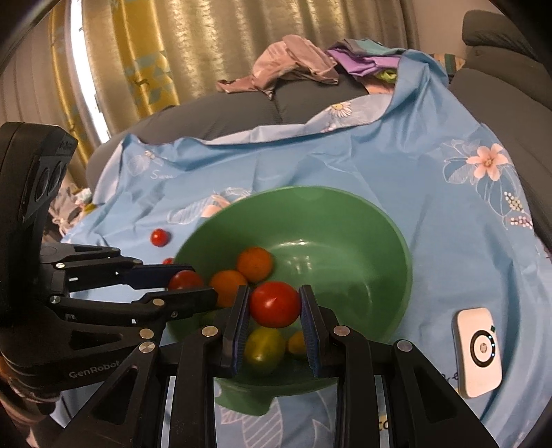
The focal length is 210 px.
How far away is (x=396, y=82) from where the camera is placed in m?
0.354

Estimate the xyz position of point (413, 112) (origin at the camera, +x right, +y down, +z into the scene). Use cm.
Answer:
(36.7, -32.7, 40.0)

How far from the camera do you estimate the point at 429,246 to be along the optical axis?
0.228 meters

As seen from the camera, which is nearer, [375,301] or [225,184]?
[375,301]

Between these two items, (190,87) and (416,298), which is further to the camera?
(190,87)

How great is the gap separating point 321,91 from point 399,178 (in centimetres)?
33.8

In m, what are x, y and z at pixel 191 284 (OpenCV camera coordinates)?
(-0.061, 0.035, 0.145)

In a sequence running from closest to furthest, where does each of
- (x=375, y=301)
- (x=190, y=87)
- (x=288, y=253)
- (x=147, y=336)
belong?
(x=147, y=336) → (x=375, y=301) → (x=288, y=253) → (x=190, y=87)

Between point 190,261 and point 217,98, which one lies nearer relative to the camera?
point 190,261

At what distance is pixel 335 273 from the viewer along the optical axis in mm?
219

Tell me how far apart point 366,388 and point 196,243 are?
203 mm

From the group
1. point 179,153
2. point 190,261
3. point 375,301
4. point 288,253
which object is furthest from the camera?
point 179,153

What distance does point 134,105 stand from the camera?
2.600ft

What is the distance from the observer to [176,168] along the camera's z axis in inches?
22.15

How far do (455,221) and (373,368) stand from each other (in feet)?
1.071

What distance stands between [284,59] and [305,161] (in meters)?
0.346

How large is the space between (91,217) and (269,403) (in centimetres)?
74.4

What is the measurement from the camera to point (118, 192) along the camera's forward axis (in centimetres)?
53.6

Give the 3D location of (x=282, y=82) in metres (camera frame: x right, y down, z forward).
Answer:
(0.022, -0.451, 0.506)

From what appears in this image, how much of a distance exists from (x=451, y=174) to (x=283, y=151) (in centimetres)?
41.5

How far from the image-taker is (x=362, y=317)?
0.173 m

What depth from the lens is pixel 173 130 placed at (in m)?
0.526

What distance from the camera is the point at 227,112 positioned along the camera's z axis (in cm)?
52.7
